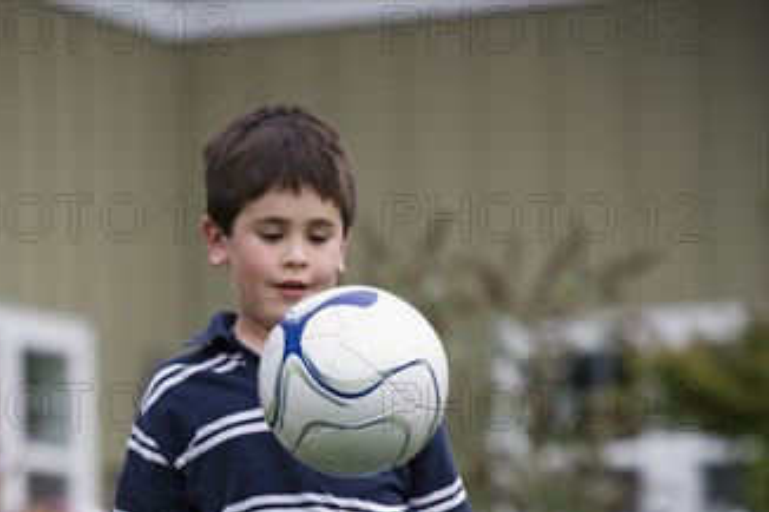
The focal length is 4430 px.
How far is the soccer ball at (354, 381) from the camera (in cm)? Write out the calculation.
Endpoints: (352, 285), (352, 478)
Real span ~ 28.3 cm
Span in the image = 478 - 285 = 193 px
Depth = focal length * real span / span in the image = 4430 * 28.3 / 193 = 649.6 cm
